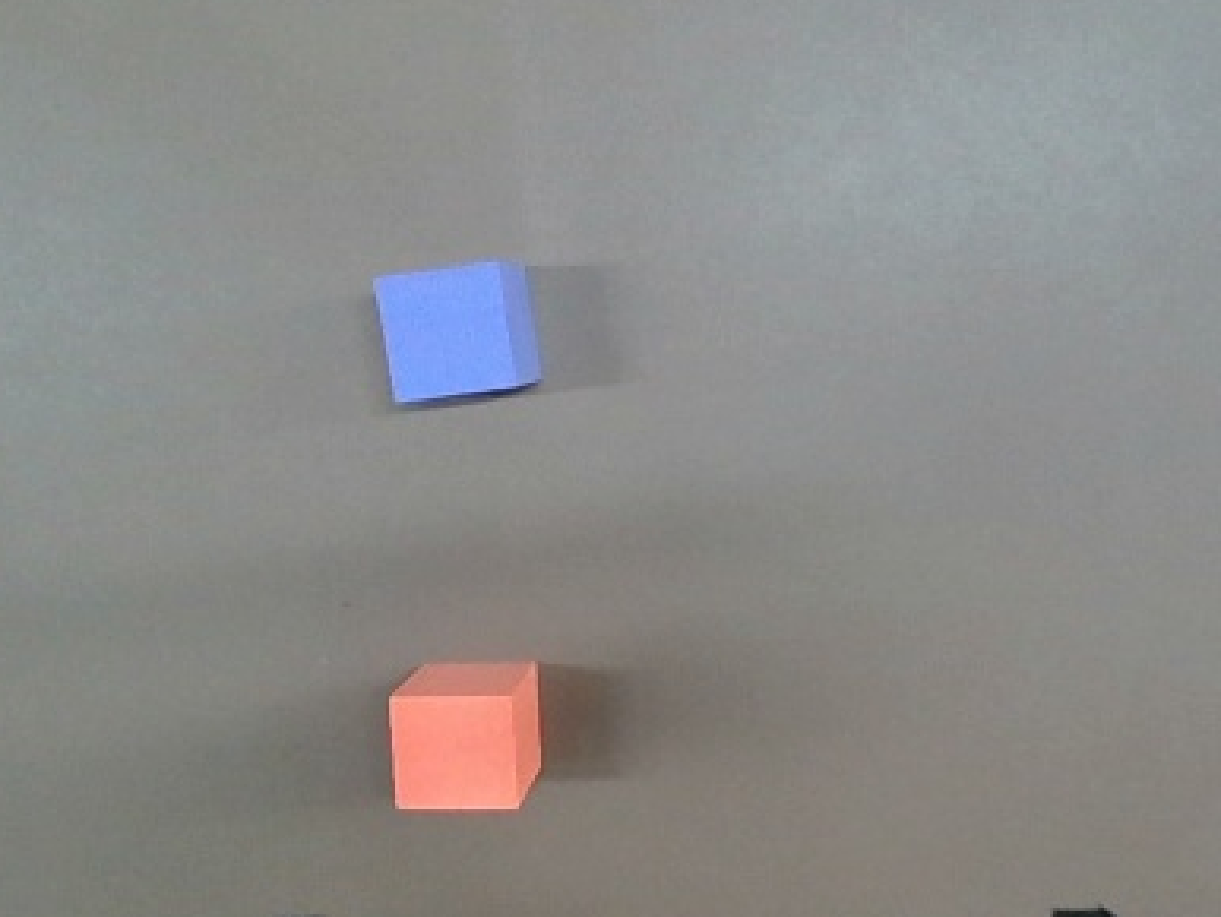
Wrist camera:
(1) How far is the blue block at (460, 324) from where the picture was taken in centimetres?
Solution: Somewhere near 58.3 cm.
(2) From where this photo was taken, how far away is the orange block at (466, 719) in centimetres?
Solution: 61.1 cm from the camera.
(3) I'm about to grab the orange block at (466, 719). How wide is it in centimetres?
Solution: I'd put it at 7.3 cm.
